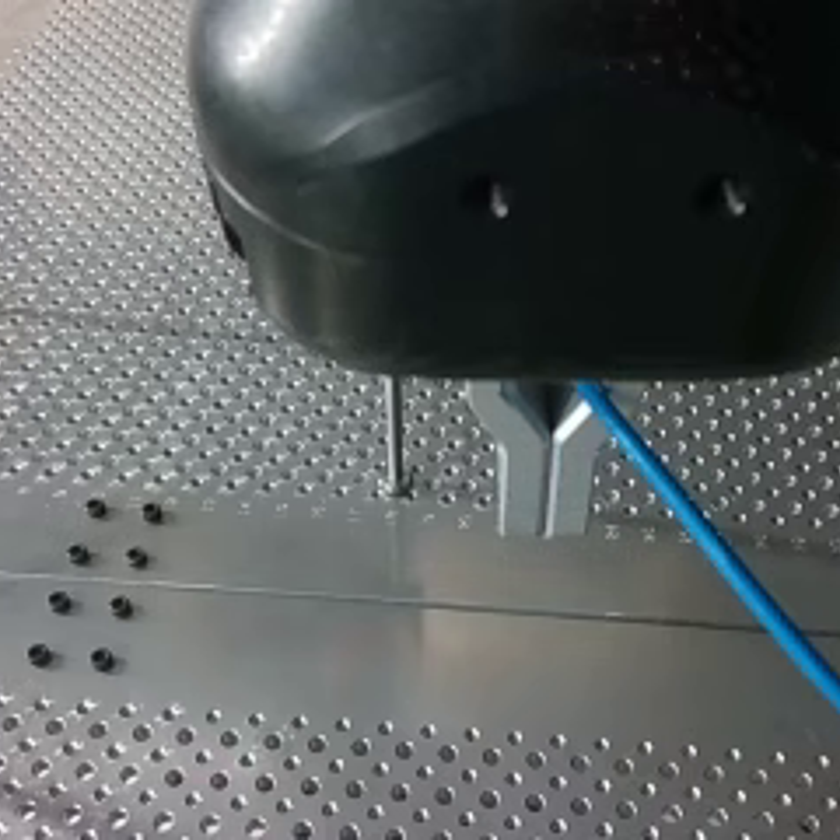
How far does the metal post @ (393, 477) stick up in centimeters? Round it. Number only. 7
